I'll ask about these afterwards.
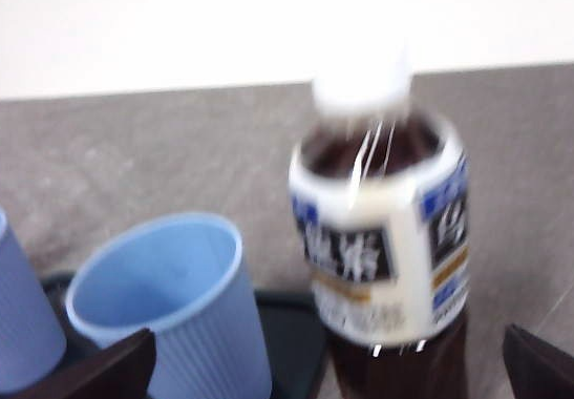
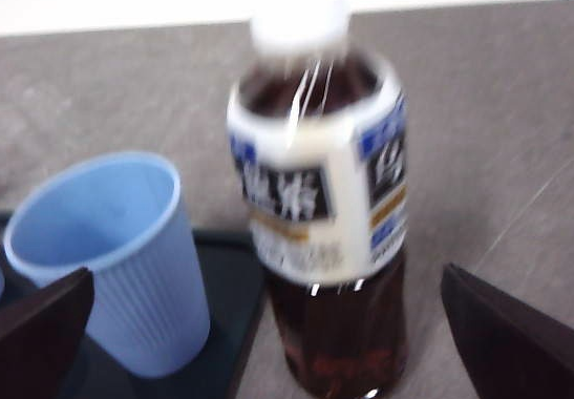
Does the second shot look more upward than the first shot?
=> no
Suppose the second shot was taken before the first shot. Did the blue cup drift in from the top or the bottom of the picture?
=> the top
